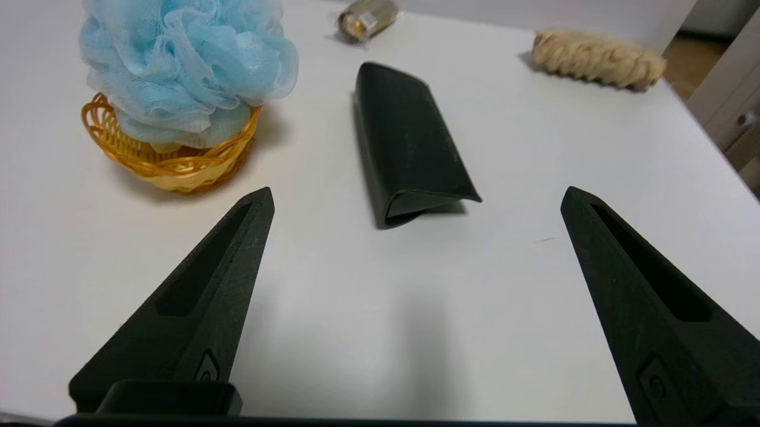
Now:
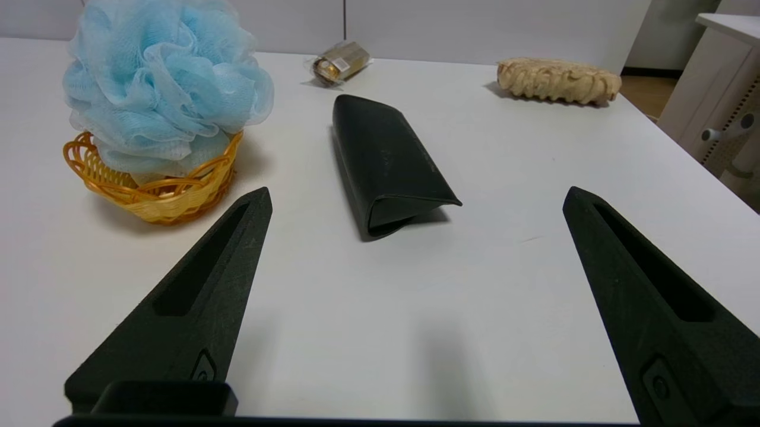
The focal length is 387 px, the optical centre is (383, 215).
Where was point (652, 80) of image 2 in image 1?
[700, 44]
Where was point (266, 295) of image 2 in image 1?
[281, 278]
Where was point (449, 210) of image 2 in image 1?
[468, 203]
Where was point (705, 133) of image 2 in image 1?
[741, 117]
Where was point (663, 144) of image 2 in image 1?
[698, 142]
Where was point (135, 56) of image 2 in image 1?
[156, 23]
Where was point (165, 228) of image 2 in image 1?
[184, 197]
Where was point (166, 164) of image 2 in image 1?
[185, 135]
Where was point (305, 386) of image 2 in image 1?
[314, 376]
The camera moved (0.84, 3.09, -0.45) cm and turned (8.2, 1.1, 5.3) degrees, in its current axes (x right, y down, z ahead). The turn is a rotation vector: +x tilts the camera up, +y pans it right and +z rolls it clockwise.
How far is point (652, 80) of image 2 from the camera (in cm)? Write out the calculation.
Match in image 1: (700, 44)
Lens distortion: small
With the camera's turn undone = (700, 44) rotated by (-8.2, -1.1, -5.3) degrees = (658, 83)
Shift in x = 658 − 652 = 6 px, too small to triangulate
Depth ≈ 294.5 cm
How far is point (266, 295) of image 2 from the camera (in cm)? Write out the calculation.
Match in image 1: (281, 278)
Lens distortion: small
With the camera's turn undone = (281, 278) rotated by (-8.2, -1.1, -5.3) degrees = (278, 347)
Shift in y = 347 − 295 = 52 px
Pixels from centre = 347 − 215 = 132 px
Depth = (focal length × move down − pixels from centre × move ahead) / shift = (387 × 3.09 − 132 × (-0.45)) / 52 = (1195.83 − (-59.4)) / 52 = 1255.23 / 52 = 24.1 cm
